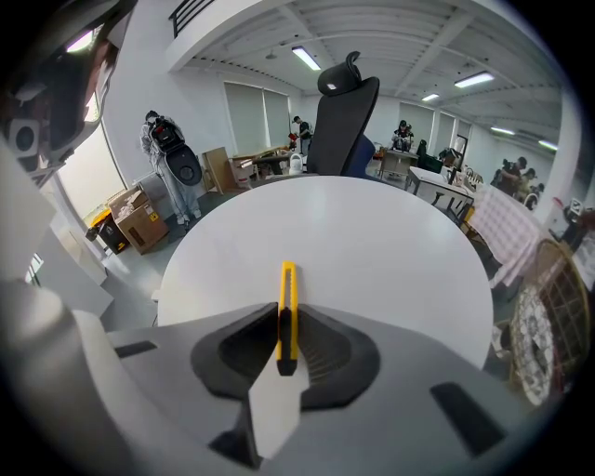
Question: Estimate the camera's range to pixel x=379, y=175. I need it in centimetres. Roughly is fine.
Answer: approx. 299 centimetres

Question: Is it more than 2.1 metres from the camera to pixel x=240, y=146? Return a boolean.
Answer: true

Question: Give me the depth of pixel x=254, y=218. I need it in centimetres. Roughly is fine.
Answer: approx. 25 centimetres

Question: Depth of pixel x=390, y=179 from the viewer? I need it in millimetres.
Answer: approx. 2846 millimetres

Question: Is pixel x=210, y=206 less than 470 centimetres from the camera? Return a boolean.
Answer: true

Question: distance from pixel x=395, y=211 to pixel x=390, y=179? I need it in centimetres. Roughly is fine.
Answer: approx. 370 centimetres

